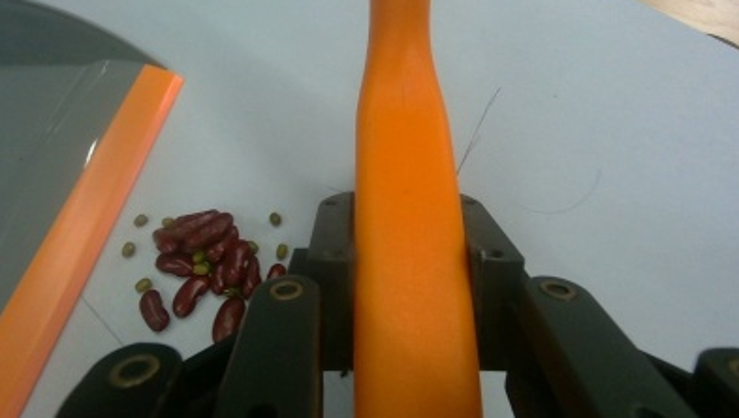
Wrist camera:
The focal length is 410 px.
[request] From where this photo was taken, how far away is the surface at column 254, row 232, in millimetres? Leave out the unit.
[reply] 154
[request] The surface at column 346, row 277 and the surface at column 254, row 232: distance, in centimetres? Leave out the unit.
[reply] 8.6
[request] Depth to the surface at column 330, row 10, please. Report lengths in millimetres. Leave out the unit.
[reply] 212
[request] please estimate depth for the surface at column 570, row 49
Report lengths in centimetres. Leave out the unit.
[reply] 21.2
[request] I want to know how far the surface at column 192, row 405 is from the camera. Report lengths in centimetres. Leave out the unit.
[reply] 6.1
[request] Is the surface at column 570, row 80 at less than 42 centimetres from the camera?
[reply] Yes.
